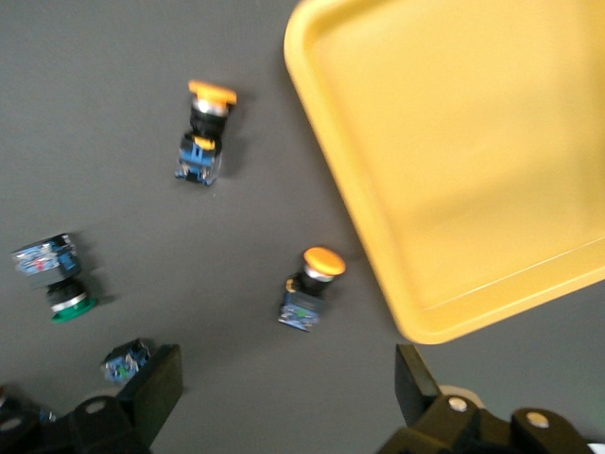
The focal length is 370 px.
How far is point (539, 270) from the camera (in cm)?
37.2
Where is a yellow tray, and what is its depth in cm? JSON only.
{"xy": [457, 113], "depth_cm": 32.3}
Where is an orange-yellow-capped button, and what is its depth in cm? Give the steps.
Location: (324, 260)
Edges: (305, 251), (344, 271)
Size in pixels = √((344 − 305)² + (271 − 251)²) = 44 px
Physical size ≈ 4.1 cm
Depth = focal length × physical size / size in pixels = 370 × 4.1 / 44 = 34.5 cm
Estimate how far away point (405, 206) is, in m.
0.35
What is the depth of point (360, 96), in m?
0.32
